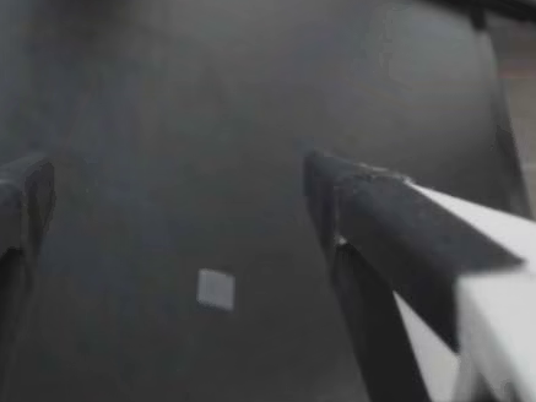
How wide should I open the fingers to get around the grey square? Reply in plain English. To fit around the grey square, the fingers should spread 20 mm.
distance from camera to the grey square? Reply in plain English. Relative to the camera, the grey square sits at a depth of 392 mm.
